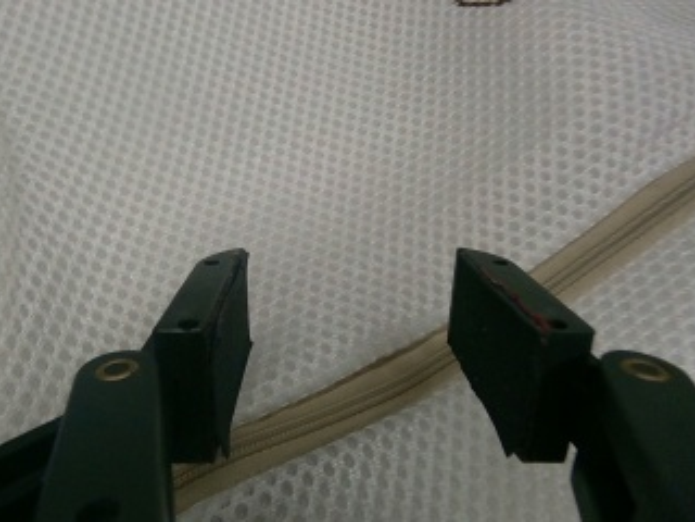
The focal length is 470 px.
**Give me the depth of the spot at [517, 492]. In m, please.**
0.100 m.

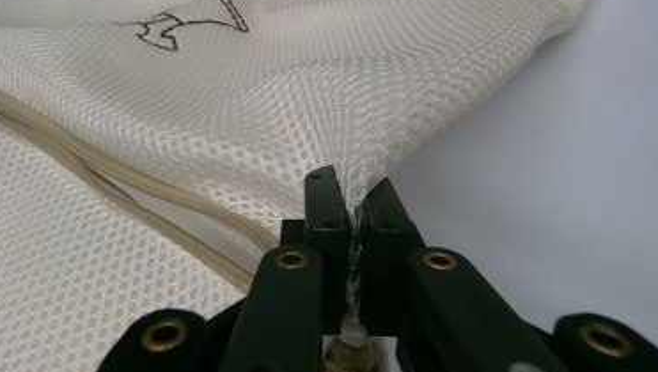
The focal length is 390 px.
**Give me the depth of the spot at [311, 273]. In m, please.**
0.068 m.

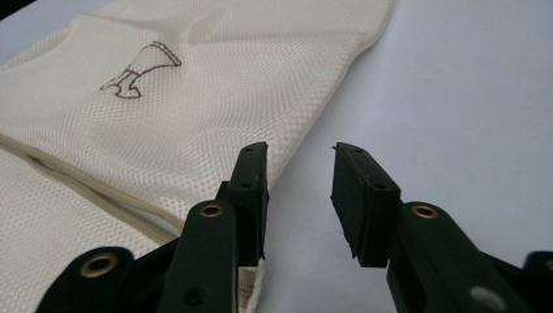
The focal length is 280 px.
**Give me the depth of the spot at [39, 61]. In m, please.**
0.323 m.

